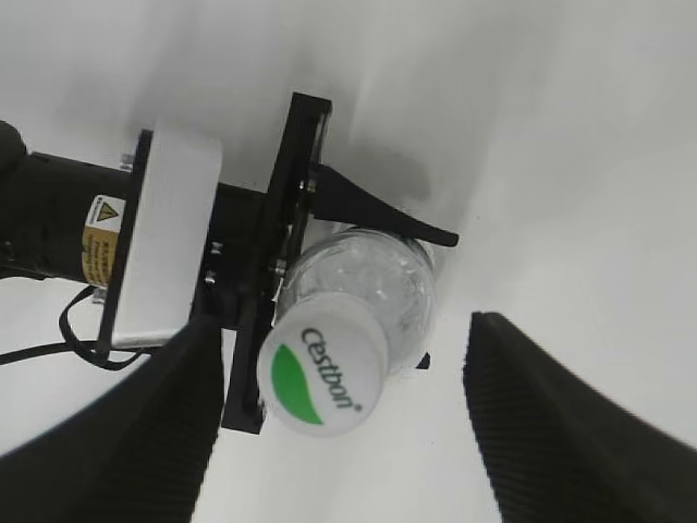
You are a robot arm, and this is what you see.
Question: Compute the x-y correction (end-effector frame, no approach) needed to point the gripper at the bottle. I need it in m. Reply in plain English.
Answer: 0.001m to the left and 0.004m up should do it.

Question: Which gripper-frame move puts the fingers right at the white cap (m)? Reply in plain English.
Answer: Shift 0.005m to the left, 0.003m down and 0.003m forward.

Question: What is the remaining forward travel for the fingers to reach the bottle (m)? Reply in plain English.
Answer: Approx. 0.007m.

